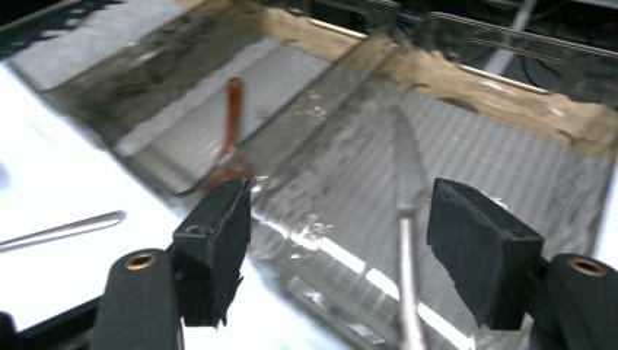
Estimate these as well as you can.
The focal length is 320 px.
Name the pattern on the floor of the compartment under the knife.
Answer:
Fine parallel lines or ridges
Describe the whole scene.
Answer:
Two black gripper fingers reach over clear plastic bins on a white surface. One bin holds a knife and another holds a reddish-brown utensil, while a shiny metal handle lies outside the bins on the left. The image is somewhat blurry.
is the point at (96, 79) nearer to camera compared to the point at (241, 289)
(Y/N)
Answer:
N
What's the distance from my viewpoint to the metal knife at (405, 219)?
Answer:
24.1 cm
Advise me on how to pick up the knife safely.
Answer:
Grip it by the handle and keep clear of the blade.
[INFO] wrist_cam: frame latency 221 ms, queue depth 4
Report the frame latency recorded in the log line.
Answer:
221 ms
